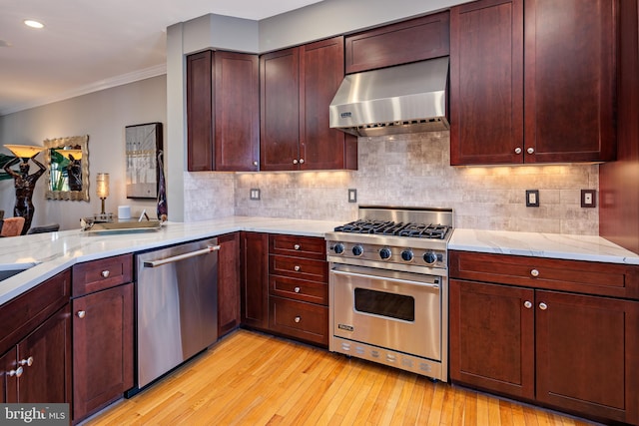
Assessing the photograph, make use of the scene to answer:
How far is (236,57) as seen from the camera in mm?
2961

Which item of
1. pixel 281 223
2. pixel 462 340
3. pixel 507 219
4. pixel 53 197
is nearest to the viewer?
pixel 462 340

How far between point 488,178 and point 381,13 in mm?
1408

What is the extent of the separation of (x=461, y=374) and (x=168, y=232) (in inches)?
83.3

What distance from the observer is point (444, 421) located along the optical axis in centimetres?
179

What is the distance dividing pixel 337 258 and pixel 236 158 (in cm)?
134

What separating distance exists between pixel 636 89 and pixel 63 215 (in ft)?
21.2

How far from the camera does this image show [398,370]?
7.52 feet

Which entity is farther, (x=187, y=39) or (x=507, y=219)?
(x=187, y=39)

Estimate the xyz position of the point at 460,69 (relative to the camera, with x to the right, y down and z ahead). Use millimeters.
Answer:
(913, -929, 2211)

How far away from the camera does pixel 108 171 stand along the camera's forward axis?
4.48 meters

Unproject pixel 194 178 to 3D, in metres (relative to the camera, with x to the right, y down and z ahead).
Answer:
(-1.15, -0.32, 3.13)

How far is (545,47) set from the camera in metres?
2.00

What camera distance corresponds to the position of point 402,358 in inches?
85.7

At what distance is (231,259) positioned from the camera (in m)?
2.70

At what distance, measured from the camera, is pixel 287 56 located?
2.89 m

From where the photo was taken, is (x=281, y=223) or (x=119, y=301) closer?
(x=119, y=301)

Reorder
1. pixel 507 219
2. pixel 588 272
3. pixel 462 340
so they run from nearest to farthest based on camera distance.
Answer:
pixel 588 272 → pixel 462 340 → pixel 507 219

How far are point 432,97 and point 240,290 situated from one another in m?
2.04

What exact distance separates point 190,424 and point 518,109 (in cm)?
257

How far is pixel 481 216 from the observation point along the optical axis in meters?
2.50

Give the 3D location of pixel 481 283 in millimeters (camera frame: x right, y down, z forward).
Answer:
(922, 403, 1944)

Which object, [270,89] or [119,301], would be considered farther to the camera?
[270,89]
